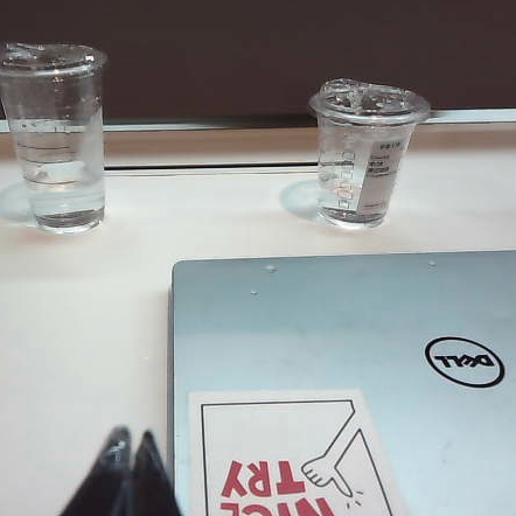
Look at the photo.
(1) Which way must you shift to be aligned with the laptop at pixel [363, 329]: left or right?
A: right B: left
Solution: A: right
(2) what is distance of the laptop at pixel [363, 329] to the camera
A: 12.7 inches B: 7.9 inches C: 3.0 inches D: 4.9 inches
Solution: A: 12.7 inches
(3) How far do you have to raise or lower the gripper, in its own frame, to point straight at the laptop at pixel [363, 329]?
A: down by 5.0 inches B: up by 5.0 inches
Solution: A: down by 5.0 inches
